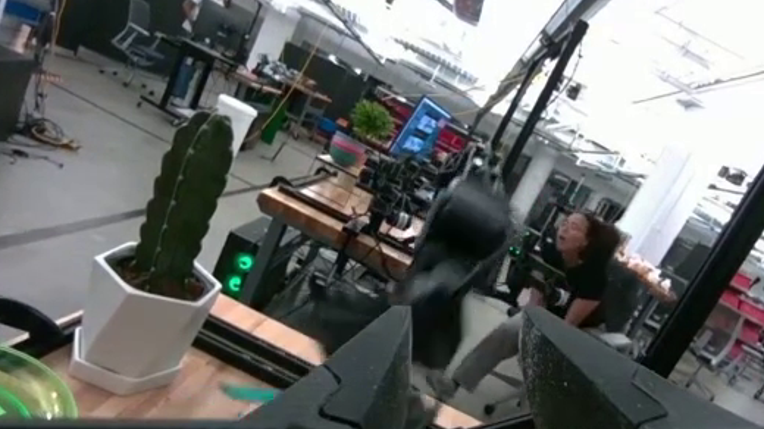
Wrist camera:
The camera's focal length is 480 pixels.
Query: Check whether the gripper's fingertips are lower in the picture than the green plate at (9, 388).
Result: no
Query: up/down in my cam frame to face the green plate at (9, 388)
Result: down
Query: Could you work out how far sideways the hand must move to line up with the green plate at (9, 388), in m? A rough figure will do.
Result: 0.28 m left
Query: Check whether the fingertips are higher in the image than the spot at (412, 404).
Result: yes
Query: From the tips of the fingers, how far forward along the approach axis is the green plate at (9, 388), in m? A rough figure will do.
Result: 0.15 m
